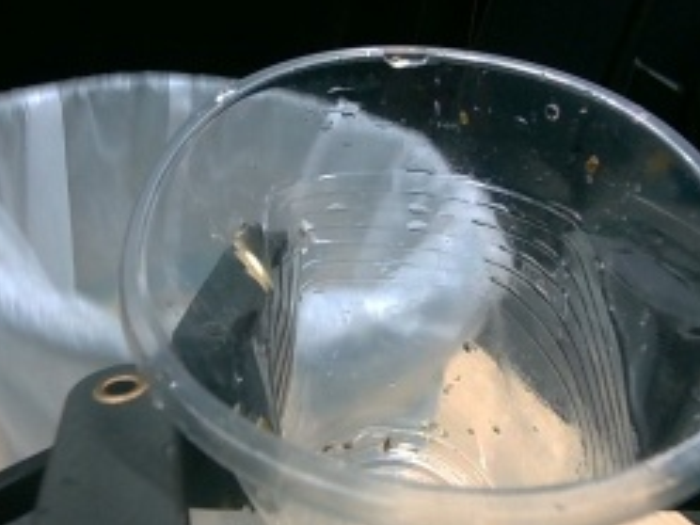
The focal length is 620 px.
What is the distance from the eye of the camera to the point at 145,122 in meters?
0.35

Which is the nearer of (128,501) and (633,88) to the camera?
(128,501)

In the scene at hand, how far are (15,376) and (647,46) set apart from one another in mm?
1704

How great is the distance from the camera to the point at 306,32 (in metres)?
1.58

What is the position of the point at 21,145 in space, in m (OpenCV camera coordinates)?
(-0.159, -0.057, 0.301)

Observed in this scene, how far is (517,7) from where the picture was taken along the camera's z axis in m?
1.56

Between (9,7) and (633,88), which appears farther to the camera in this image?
(633,88)

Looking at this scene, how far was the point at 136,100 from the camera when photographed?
1.129 feet

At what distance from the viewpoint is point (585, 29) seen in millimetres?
1521

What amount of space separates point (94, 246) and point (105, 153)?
0.181 feet

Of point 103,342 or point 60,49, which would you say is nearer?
point 103,342

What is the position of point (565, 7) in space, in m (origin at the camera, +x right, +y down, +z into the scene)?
(0.552, -0.652, 1.514)

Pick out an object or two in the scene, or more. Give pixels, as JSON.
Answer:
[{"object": "cup", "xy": [453, 323]}]

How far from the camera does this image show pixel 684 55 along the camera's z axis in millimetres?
1709

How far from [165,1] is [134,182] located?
1079mm

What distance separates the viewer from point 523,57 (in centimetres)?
161.4

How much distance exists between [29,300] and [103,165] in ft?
0.57

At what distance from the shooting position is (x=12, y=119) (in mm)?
294
